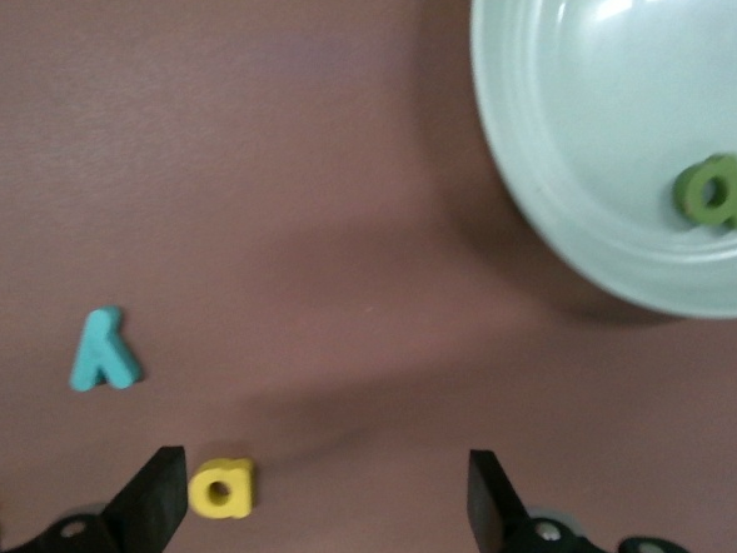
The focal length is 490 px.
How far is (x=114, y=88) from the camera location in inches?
6.87

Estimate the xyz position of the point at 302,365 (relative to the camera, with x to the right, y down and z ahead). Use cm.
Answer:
(-2.7, 3.7, 19.9)

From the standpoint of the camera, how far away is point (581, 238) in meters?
0.179

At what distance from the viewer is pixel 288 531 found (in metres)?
0.214

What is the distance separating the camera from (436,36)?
0.177 m

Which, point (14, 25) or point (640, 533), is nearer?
point (14, 25)

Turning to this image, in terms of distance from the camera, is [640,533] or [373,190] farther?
[640,533]

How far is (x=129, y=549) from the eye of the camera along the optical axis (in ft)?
0.367

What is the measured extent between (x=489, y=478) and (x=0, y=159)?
20.0 cm

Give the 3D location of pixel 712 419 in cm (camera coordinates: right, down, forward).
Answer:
(15.3, 6.4, 21.4)

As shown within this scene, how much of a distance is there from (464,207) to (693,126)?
0.297ft

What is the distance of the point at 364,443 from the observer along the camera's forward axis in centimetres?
20.7

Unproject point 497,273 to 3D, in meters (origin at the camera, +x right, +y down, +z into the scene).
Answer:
(0.052, -0.001, 0.195)

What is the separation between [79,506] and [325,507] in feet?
0.351

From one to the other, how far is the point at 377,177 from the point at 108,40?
4.23 inches

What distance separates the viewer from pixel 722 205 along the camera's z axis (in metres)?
0.185

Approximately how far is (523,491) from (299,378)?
11.4 cm

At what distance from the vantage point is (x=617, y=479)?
218 mm

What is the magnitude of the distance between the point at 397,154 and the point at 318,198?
3.4 cm

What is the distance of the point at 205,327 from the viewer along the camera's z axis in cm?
19.3

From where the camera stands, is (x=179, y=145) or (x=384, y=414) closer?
(x=179, y=145)
